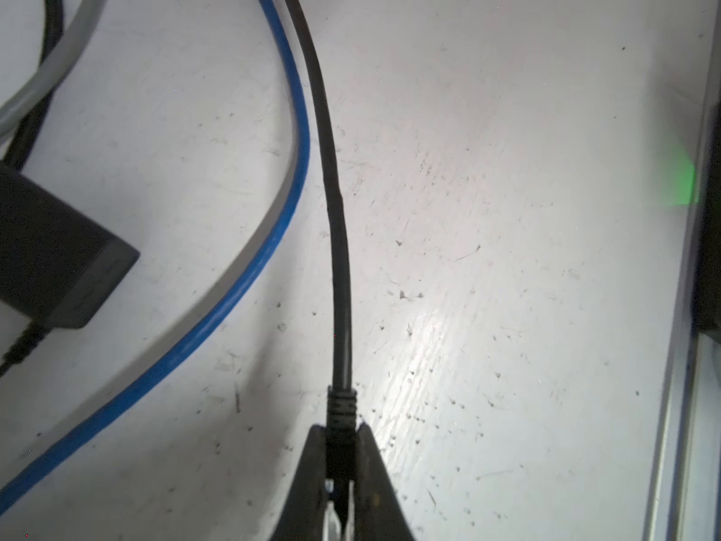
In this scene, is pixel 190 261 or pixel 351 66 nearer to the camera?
pixel 190 261

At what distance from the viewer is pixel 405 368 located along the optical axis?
147 millimetres

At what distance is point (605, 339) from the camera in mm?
186

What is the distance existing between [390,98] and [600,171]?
15.0 centimetres

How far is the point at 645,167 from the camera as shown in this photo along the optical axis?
228 mm

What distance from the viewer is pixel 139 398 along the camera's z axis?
0.110 meters

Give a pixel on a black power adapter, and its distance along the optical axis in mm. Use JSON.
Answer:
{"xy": [24, 244], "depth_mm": 92}

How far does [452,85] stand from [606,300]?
0.153 m

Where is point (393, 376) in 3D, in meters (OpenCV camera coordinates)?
(0.015, 0.046, 0.145)

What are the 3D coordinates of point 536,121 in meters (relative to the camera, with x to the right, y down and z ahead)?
(0.115, -0.092, 0.208)

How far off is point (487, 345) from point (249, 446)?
0.398ft

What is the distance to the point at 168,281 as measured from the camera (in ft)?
0.408

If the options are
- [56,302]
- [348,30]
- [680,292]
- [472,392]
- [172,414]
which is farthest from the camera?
[680,292]

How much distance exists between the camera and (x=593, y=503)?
0.162 meters

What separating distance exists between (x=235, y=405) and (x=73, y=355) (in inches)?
2.52

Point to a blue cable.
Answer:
(281, 220)

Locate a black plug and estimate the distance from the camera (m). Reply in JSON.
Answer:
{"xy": [341, 407], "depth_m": 0.090}

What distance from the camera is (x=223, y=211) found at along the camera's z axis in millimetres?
137

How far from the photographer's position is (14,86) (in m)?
0.121

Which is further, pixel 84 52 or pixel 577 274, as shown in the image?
pixel 577 274
